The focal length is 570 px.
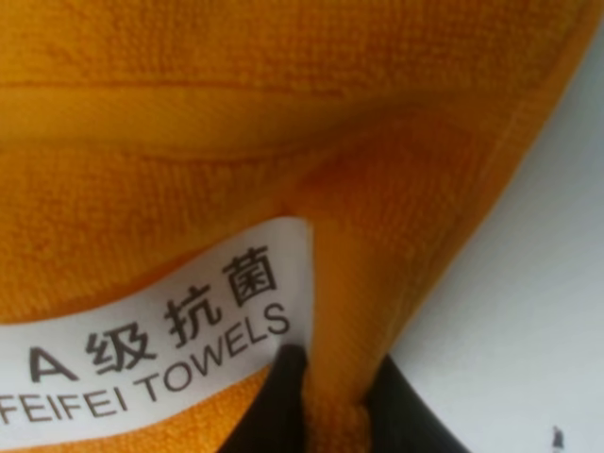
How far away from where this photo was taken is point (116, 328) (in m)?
0.099

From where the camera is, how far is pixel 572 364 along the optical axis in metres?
0.115

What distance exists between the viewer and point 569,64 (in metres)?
0.100

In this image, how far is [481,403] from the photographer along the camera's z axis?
4.66 inches

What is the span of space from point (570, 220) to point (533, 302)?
1.7cm

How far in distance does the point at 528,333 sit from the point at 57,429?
9.0 cm

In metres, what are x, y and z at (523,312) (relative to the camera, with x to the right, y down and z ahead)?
(0.043, 0.017, 0.113)

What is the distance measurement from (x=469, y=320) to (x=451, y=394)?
16 mm

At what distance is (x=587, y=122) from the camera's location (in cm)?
10.4

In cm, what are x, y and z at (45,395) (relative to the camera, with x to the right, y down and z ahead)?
(-4.4, 3.0, 10.0)

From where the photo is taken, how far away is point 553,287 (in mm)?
112

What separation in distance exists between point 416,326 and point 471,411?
2.2 cm

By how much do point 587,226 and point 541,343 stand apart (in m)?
0.025

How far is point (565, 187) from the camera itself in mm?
107

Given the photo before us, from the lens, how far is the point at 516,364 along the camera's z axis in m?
0.116

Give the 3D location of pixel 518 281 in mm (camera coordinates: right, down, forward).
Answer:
(42, 11, 112)

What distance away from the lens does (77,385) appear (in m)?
0.101
